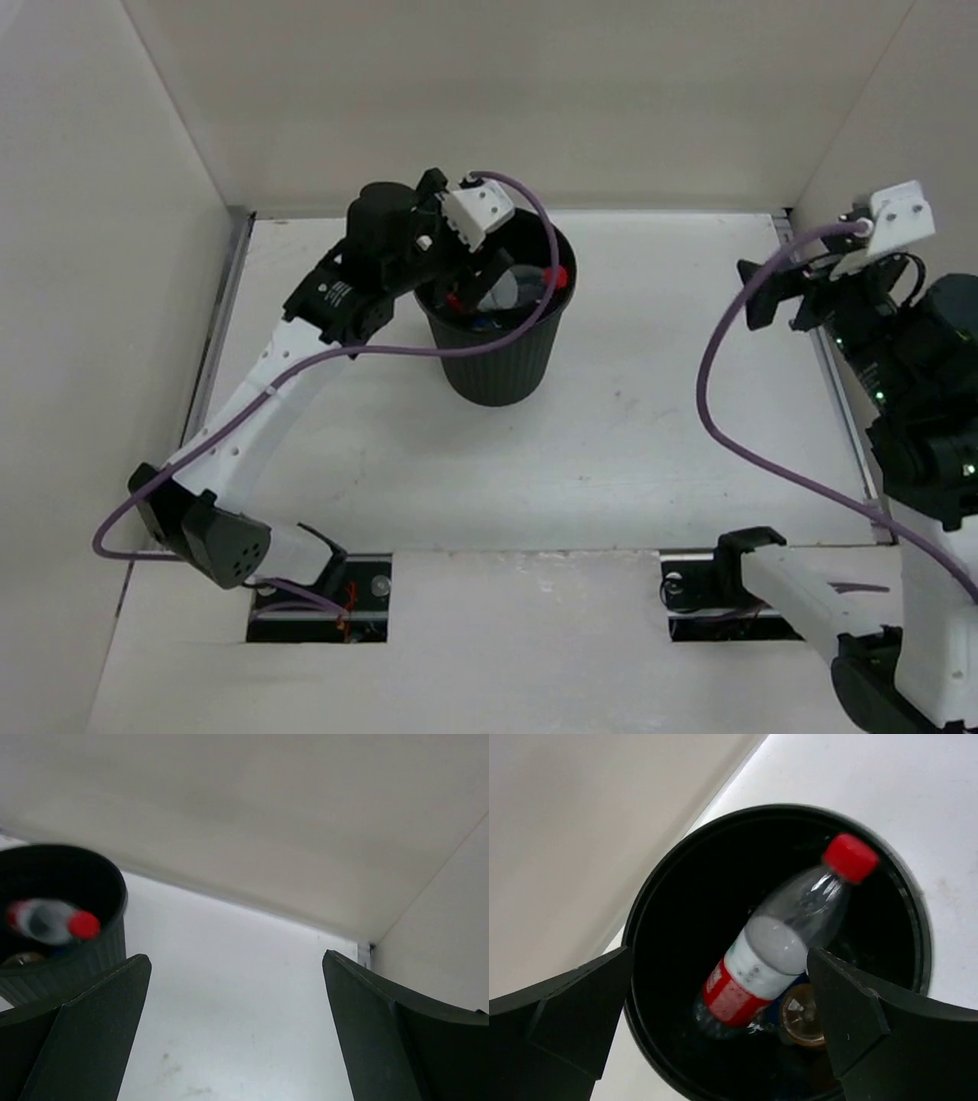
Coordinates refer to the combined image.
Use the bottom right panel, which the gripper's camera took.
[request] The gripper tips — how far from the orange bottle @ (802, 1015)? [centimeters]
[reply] 18.8
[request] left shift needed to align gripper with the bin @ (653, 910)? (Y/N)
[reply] Y
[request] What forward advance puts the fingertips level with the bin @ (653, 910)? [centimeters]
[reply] 10.8
